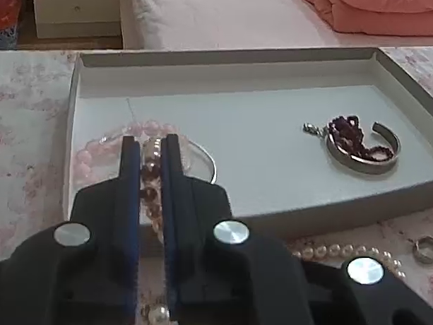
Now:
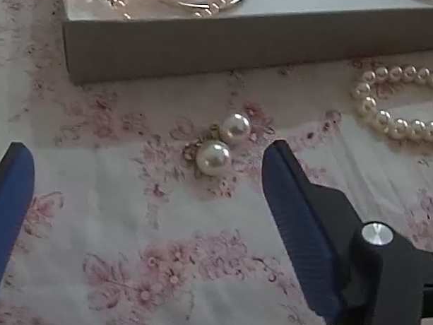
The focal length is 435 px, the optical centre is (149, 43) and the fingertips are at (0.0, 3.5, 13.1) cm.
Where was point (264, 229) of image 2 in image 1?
out of view
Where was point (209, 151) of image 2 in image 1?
[157, 312]
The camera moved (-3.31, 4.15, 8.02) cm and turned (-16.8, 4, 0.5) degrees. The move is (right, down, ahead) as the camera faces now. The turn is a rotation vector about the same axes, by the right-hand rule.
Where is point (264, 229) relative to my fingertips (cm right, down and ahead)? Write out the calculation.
Same point in image 1: out of view, so can't triangulate
Depth by eye ≈ 14.4 cm
Right of the camera ≈ 4.2 cm
Down from the camera ≈ 6.8 cm
From the fingertips = (right, down, depth) − fingertips = (4.2, 6.8, 14.4) − (0.0, 3.5, 13.1) = (4.2, 3.3, 1.3) cm
Between the fingers? no
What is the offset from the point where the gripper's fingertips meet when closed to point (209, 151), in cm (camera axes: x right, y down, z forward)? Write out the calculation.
Same point in image 1: (157, 312)
Lens distortion: large, but it mostly cancels out here
Without the rotation = (157, 312) rotated by (16.8, -4, -0.5) degrees = (129, 159)
Parallax in x = 129 − 209 = -80 px
Pixels from centre = 129 − 149 = -20 px
Depth = (focal length × move right − pixels from centre × move ahead) ÷ parallax = (435 × (-3.31) − (-20) × 8.02) ÷ (-80) = (-1439.85 − (-160.4)) ÷ (-80) = -1279.45 ÷ (-80) = 16.0 cm
Right of the camera ≈ 2.3 cm
Down from the camera ≈ 4.1 cm
From the fingertips = (right, down, depth) − fingertips = (2.3, 4.1, 16.0) − (0.0, 3.5, 13.1) = (2.3, 0.6, 2.9) cm
Between the fingers? no
